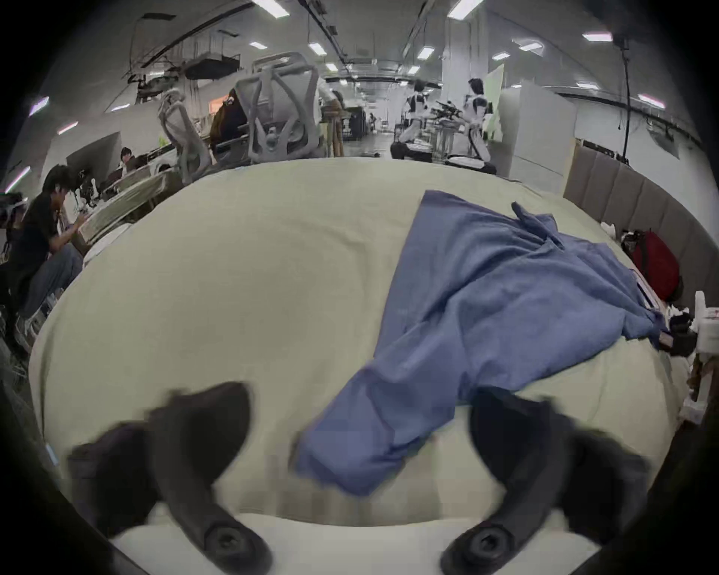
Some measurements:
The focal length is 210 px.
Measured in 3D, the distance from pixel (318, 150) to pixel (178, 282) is 1259 millimeters.
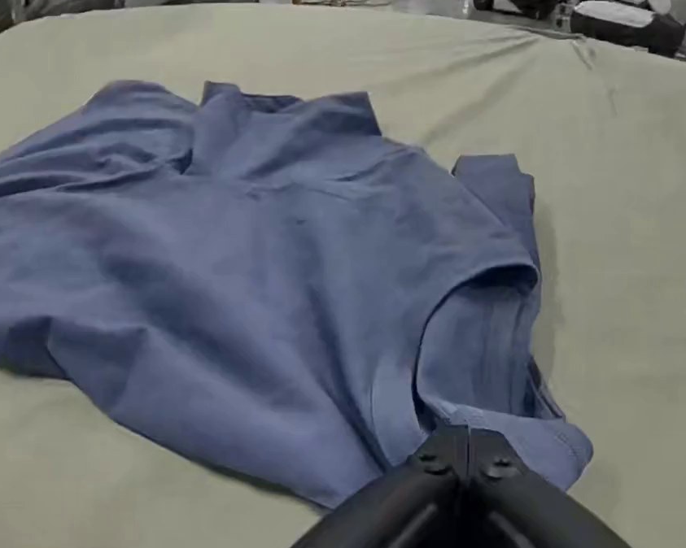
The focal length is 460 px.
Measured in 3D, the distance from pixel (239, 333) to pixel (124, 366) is 65 millimeters.
